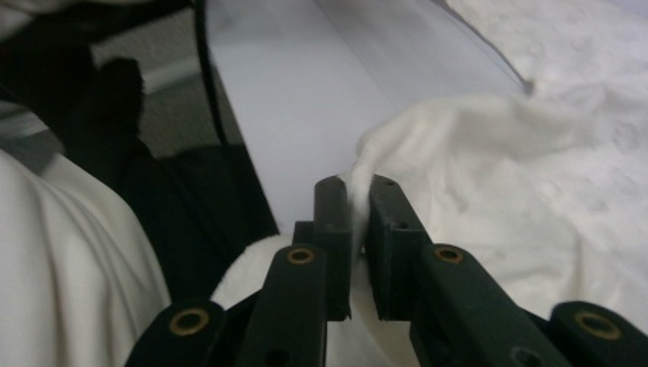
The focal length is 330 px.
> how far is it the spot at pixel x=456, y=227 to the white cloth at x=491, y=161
About 50 mm, straight-line.
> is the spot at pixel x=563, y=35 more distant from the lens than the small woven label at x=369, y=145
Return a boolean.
I don't see the small woven label anywhere in the frame.
